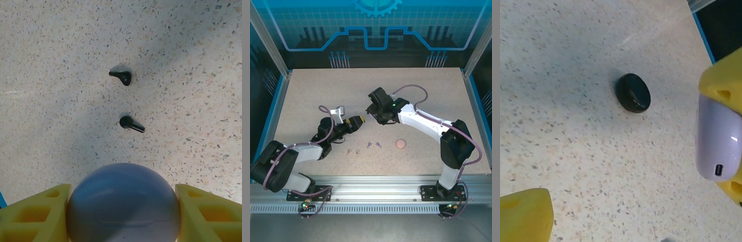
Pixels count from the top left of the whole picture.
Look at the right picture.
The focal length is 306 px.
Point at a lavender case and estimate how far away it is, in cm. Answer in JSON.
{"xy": [719, 142], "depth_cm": 12.8}
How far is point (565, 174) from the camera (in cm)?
24.2
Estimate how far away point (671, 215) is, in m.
0.338
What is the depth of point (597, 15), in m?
0.388
